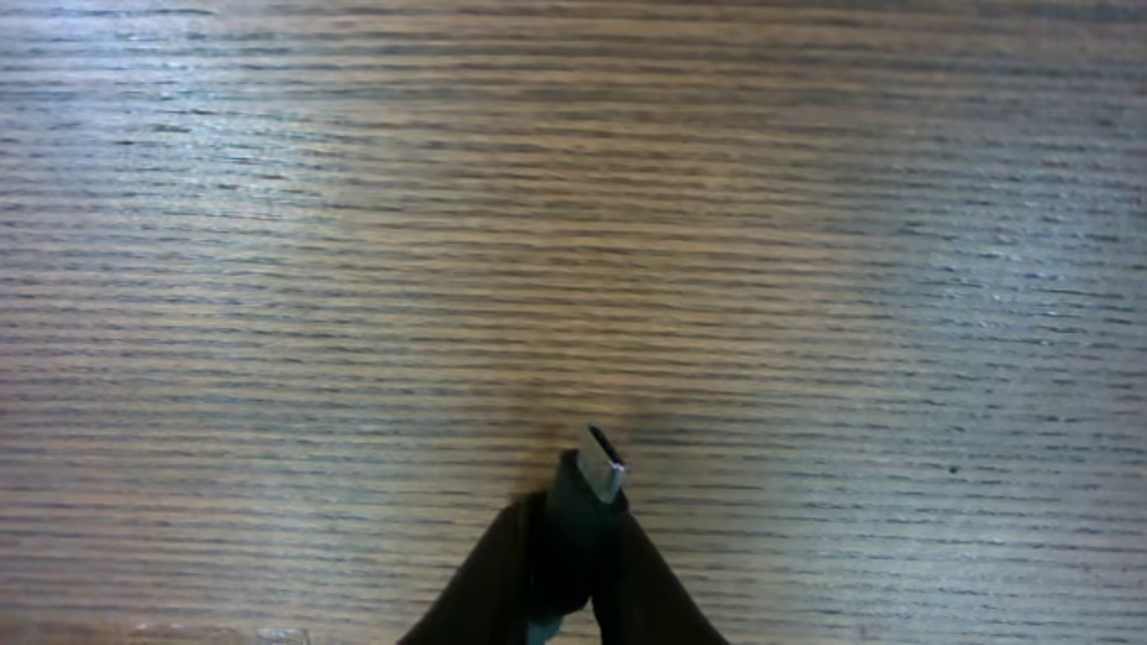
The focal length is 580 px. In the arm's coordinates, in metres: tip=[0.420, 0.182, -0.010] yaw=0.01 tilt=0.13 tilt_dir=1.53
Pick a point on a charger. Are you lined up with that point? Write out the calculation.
Charger: pixel (601, 473)
Going straight down, the gripper lands at: (566, 534)
Offset right in the picture ≈ 0.005 m
Offset up in the picture ≈ 0.014 m
Picture right, in the arm's axes = (cos(yaw), sin(yaw)) = (cos(0.01), sin(0.01)) = (1.000, 0.010)
Picture up, in the arm's axes = (-sin(yaw), cos(yaw)) = (-0.010, 1.000)
Move = offset right * picture right + offset up * picture up = 0.005 * (1.000, 0.010) + 0.014 * (-0.010, 1.000) = (0.005, 0.014) m
Goal = tip + move = (0.420, 0.182) + (0.005, 0.014) = (0.425, 0.196) m
Length of the move = sqrt(0.005^2 + 0.014^2) = 0.015 m
Lined up (within 0.02 m)? 0.015 < 0.02, so yes
